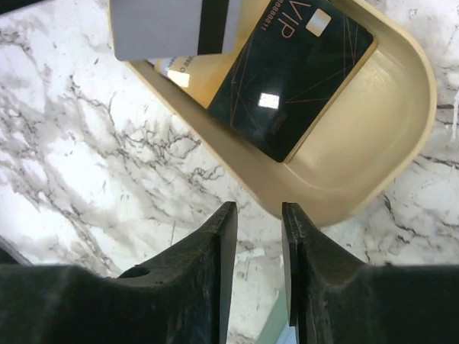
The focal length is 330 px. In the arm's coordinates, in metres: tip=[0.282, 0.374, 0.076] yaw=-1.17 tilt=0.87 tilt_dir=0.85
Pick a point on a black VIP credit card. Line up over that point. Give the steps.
Black VIP credit card: pixel (307, 43)
Going straight down, the gripper lands at: (301, 190)
Gap right in the image ≈ 0.008 m
Gap up in the image ≈ 0.079 m
Image right, in the arm's axes = (cos(yaw), sin(yaw)) = (cos(-1.17), sin(-1.17)) = (0.390, -0.921)
Image up, in the arm's axes = (-sin(yaw), cos(yaw)) = (0.921, 0.390)
Move = gap right × image right + gap up × image up = 0.008 × (0.390, -0.921) + 0.079 × (0.921, 0.390) = (0.076, 0.023) m
Target = tip + move = (0.282, 0.374) + (0.076, 0.023) = (0.358, 0.397) m
Length of the move = √(0.076² + 0.023²) = 0.079 m
Already lined up (within 0.02 m)? 0.079 ≥ 0.02, so no
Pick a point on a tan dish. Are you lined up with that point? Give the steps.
Tan dish: pixel (364, 143)
Going straight down, the gripper lands at: (301, 190)
Gap right in the image ≈ 0.034 m
Gap up in the image ≈ 0.028 m
Image right, in the arm's axes = (cos(yaw), sin(yaw)) = (cos(-1.17), sin(-1.17)) = (0.390, -0.921)
Image up, in the arm's axes = (-sin(yaw), cos(yaw)) = (0.921, 0.390)
Move = gap right × image right + gap up × image up = 0.034 × (0.390, -0.921) + 0.028 × (0.921, 0.390) = (0.039, -0.020) m
Target = tip + move = (0.282, 0.374) + (0.039, -0.020) = (0.321, 0.354) m
Length of the move = √(0.039² + (-0.020)²) = 0.044 m
Lined up (within 0.02 m)? 0.044 ≥ 0.02, so no
